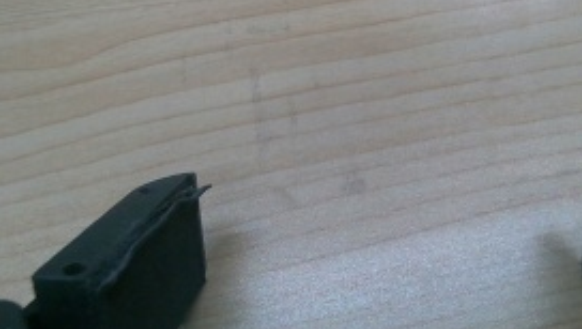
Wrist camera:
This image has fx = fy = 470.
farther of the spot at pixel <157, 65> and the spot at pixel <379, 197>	The spot at pixel <157, 65>
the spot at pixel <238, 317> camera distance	11 centimeters
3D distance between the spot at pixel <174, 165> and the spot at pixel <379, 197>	5 centimeters
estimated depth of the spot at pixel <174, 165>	13 centimeters
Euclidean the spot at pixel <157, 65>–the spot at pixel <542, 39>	12 centimeters
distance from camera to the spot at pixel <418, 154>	12 centimeters
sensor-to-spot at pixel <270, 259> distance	11 centimeters
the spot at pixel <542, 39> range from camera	13 centimeters
